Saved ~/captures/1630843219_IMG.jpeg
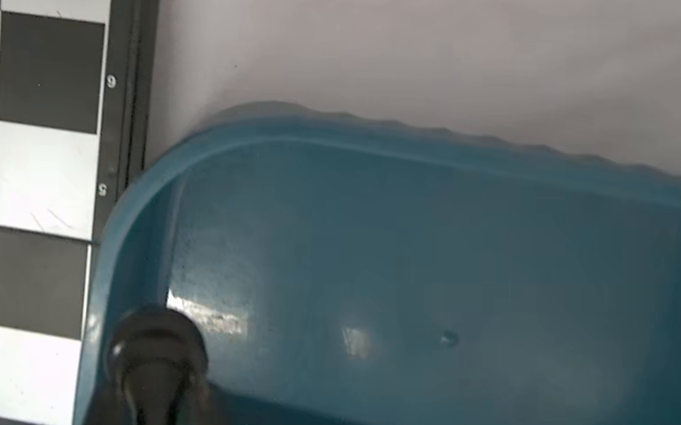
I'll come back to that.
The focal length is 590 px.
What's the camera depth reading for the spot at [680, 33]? 224 mm
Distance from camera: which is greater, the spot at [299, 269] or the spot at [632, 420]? the spot at [632, 420]
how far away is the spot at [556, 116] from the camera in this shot 227 mm
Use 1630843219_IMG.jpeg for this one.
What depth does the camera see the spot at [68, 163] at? 183 mm
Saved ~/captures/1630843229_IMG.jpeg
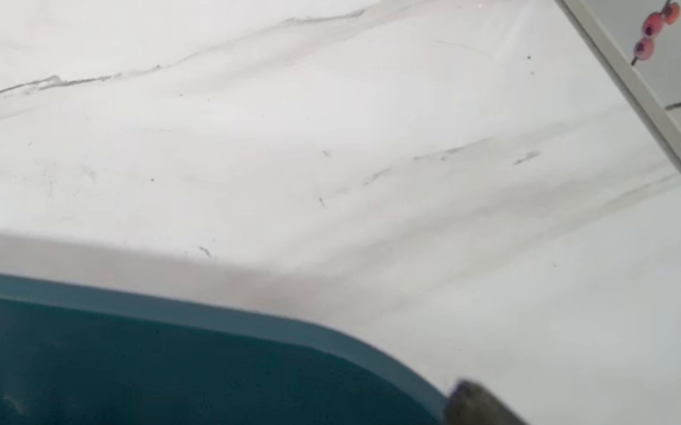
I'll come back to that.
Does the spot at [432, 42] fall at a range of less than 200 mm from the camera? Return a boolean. false
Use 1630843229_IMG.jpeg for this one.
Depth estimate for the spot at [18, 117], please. 222 mm
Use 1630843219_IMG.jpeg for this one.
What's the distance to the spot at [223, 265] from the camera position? 224 mm
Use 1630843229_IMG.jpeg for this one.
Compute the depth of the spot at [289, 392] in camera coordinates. 147 mm
